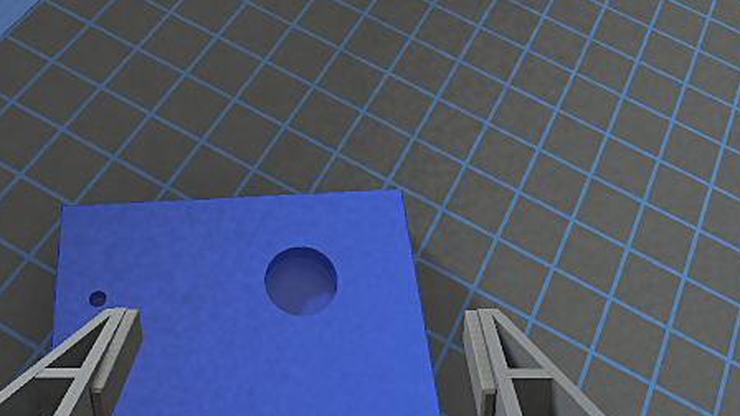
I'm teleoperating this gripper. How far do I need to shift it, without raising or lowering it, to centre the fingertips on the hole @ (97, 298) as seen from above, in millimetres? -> 58
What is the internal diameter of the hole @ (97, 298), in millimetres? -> 5
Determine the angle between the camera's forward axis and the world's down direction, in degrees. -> 28
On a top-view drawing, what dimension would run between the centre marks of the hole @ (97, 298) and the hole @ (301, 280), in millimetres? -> 56
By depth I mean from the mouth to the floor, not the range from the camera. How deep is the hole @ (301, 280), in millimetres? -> 8
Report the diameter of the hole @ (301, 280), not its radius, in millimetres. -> 21
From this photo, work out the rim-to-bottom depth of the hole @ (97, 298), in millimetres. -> 5
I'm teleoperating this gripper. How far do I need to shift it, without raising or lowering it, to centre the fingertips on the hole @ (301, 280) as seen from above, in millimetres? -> 37
